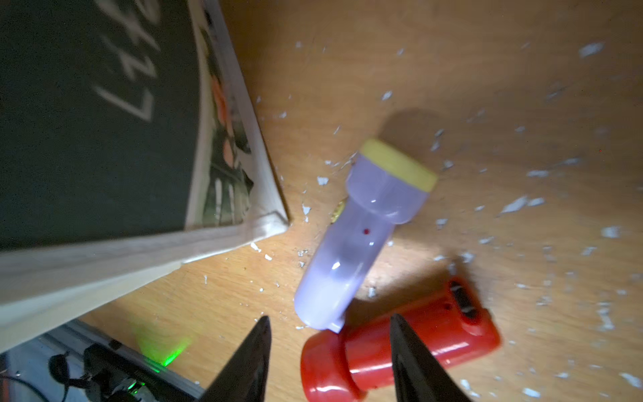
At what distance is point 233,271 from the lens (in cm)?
20.1

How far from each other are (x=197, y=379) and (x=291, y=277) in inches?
6.44

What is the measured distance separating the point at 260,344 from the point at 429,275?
117 millimetres

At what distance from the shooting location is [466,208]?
0.14 meters

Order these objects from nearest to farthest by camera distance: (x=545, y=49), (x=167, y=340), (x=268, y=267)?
(x=545, y=49) → (x=268, y=267) → (x=167, y=340)

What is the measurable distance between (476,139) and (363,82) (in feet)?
0.25

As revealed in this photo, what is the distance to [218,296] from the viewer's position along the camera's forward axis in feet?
0.69

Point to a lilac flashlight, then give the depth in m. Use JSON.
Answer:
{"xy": [361, 236], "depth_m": 0.124}

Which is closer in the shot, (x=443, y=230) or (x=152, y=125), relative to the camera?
(x=152, y=125)

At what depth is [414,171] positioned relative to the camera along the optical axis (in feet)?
0.37

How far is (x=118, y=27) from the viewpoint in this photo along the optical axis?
0.09 meters

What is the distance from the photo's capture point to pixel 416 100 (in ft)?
0.46

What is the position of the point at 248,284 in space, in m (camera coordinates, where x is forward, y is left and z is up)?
(0.198, 0.065, -0.069)

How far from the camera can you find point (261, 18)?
16.4 centimetres

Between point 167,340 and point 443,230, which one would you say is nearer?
point 443,230

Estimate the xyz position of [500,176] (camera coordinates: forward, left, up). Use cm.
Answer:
(13.3, -10.5, 1.3)

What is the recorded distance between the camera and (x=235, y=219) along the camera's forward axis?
5.76 inches

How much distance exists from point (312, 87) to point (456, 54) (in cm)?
9.0

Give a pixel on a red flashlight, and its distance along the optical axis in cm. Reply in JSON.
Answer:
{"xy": [443, 328], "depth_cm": 12.3}
